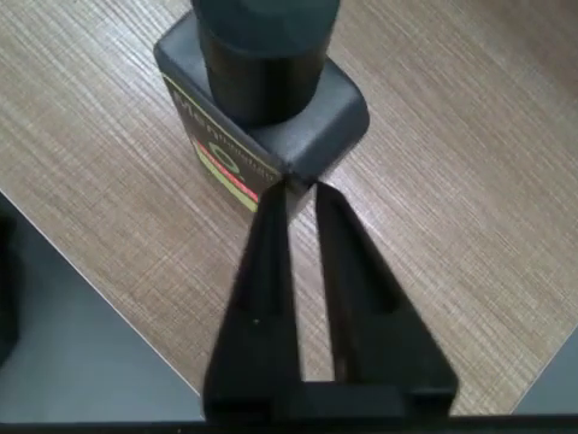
Depth estimate for the point at column 71, row 367, please. Measure in metres. Roughly is fine.

0.83m

Looking at this photo, what's the depth of the point at column 187, row 324? Measure in metres. Roughly is fine.

0.20m

What is the distance between the point at column 149, row 240 and the point at column 71, row 367, measured point to point? Measure in metres. Roughly is fine.

0.82m

Tell me the distance from the viewpoint to the point at column 560, row 118. Measure in metres. Roughly is fine.

0.24m

